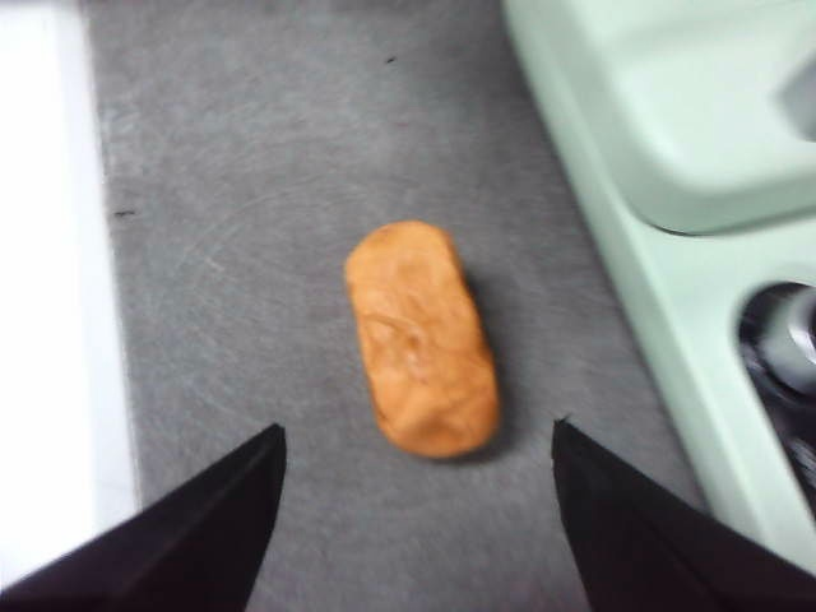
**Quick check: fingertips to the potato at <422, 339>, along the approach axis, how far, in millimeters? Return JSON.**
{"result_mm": 85}

